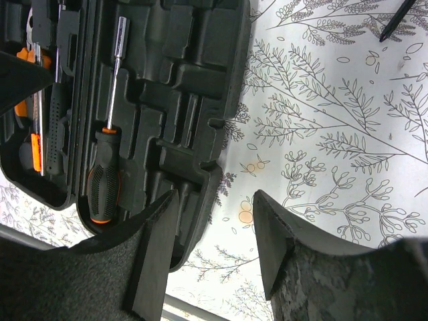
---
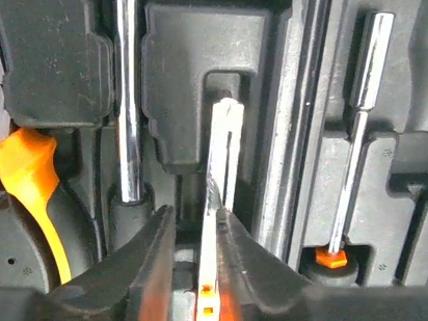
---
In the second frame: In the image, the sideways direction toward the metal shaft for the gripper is left.
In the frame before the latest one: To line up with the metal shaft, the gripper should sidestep left.
